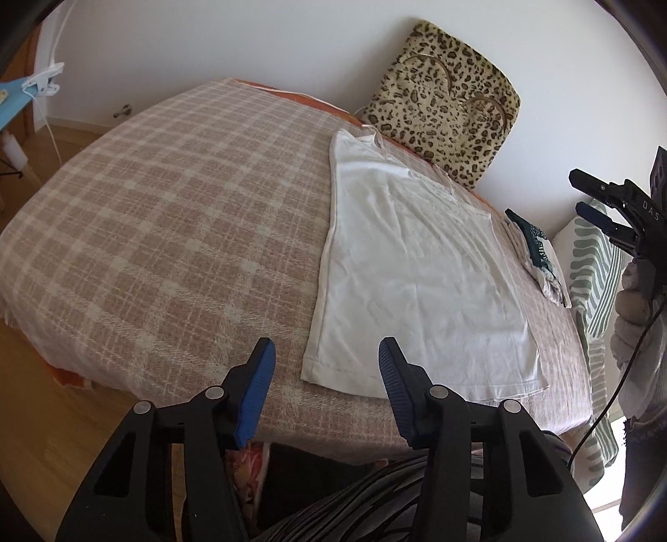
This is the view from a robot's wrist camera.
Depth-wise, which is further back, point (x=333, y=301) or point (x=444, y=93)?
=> Point (x=444, y=93)
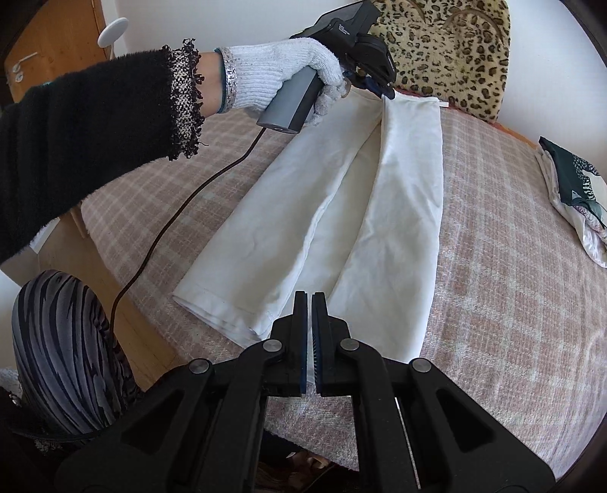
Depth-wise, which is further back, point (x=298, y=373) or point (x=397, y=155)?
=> Point (x=397, y=155)
